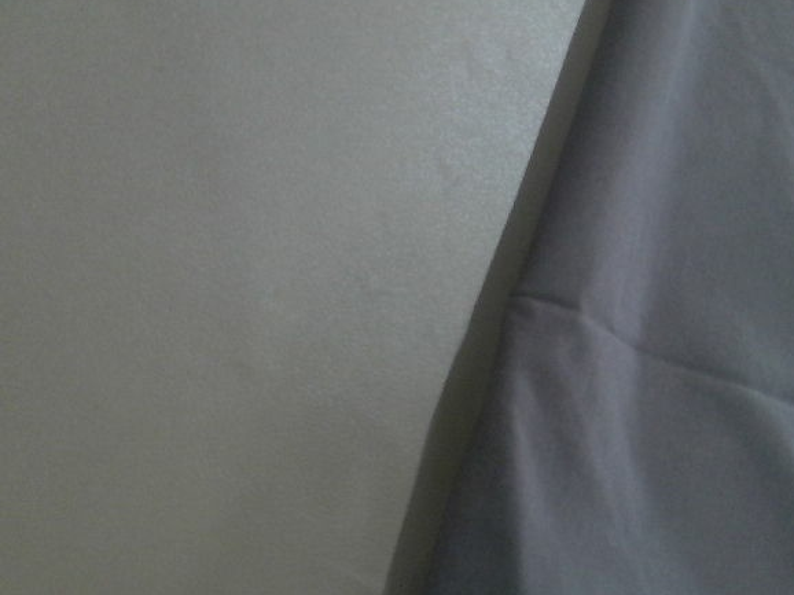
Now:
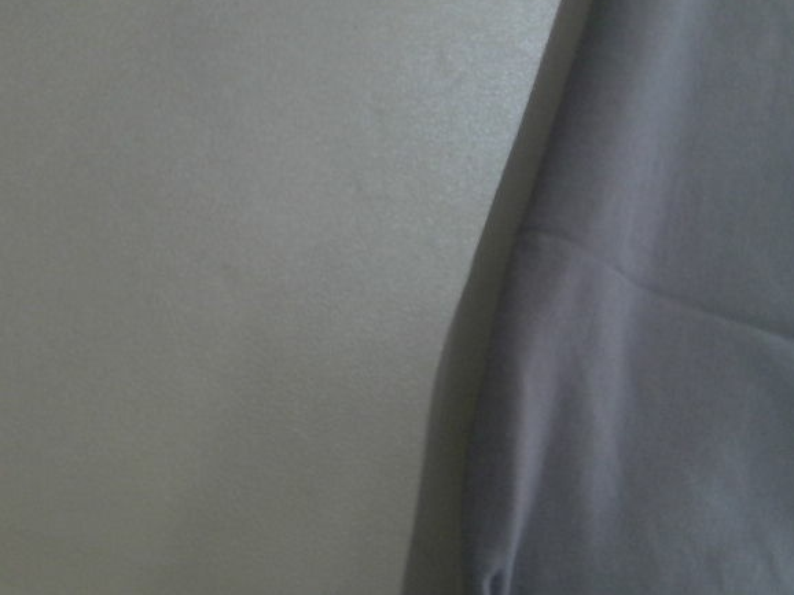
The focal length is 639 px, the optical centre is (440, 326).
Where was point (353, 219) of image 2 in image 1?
[357, 313]
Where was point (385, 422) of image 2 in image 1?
[385, 501]
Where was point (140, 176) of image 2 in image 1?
[164, 284]
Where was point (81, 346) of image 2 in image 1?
[108, 443]
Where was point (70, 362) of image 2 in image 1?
[98, 457]
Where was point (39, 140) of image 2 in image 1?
[72, 256]
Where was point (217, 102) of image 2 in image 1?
[234, 212]
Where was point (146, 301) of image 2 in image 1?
[167, 399]
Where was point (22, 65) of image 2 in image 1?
[58, 187]
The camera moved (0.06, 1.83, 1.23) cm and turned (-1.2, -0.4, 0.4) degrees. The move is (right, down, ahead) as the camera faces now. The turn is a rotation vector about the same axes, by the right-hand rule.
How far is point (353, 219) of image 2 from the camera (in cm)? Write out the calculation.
Same point in image 1: (357, 313)
Lens distortion: small
With the camera's turn undone = (357, 313) rotated by (1.2, 0.4, -0.4) degrees = (361, 300)
Parallax in y = 300 − 219 = 81 px
Pixels from centre = 300 − 326 = -26 px
Depth = (focal length × move down − pixels from centre × move ahead) / parallax = (639 × 1.83 − (-26) × 1.23) / 81 = (1169.37 − (-31.98)) / 81 = 1201.35 / 81 = 14.8 cm
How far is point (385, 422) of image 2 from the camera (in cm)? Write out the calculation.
Same point in image 1: (385, 501)
Lens distortion: small
With the camera's turn undone = (385, 501) rotated by (1.2, 0.4, -0.4) degrees = (391, 487)
Parallax in y = 487 − 422 = 65 px
Pixels from centre = 487 − 326 = 161 px
Depth = (focal length × move down − pixels from centre × move ahead) / parallax = (639 × 1.83 − 161 × 1.23) / 65 = (1169.37 − 198.03) / 65 = 971.34 / 65 = 14.9 cm
